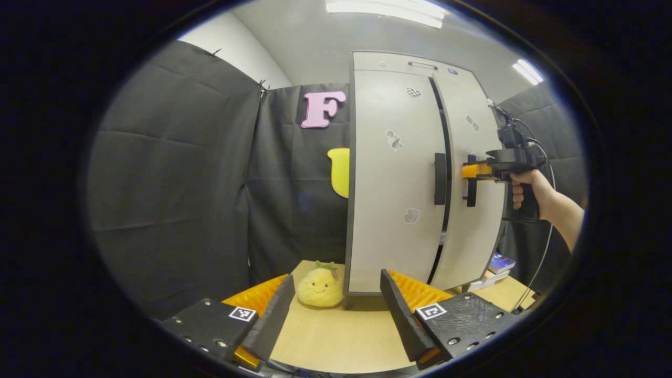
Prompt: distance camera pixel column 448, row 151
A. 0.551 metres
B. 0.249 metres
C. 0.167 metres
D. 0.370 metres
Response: D

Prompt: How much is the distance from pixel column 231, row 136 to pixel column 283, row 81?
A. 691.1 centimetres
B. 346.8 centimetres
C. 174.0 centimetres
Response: C

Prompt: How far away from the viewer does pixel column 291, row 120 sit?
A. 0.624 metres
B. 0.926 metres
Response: B

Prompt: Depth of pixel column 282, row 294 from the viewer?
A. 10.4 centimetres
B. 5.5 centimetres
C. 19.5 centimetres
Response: A

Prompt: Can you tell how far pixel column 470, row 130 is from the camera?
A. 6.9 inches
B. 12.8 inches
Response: B

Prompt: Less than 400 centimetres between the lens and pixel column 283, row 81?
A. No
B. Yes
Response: B

